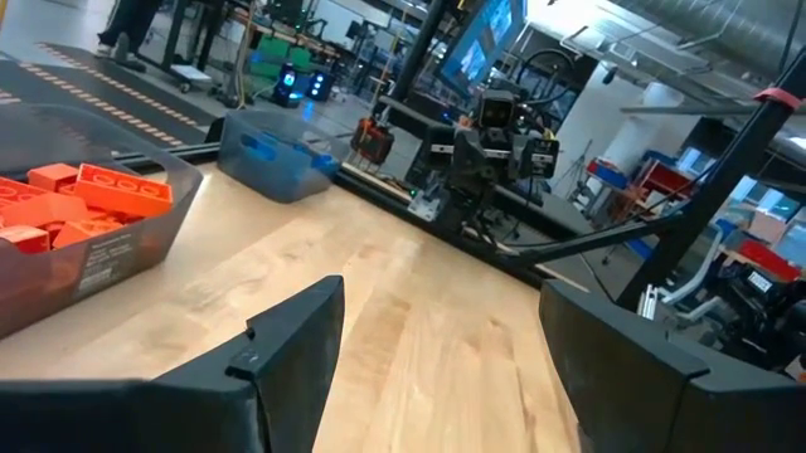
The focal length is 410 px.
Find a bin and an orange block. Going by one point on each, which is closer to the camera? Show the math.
Bin: at (281, 156), depth ~ 56.8 cm
Orange block: at (52, 176), depth ~ 33.0 cm
Compare the depths: 33.0 < 56.8
Closer: orange block
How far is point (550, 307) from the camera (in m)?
0.10
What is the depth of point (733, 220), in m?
3.45
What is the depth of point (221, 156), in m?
0.59
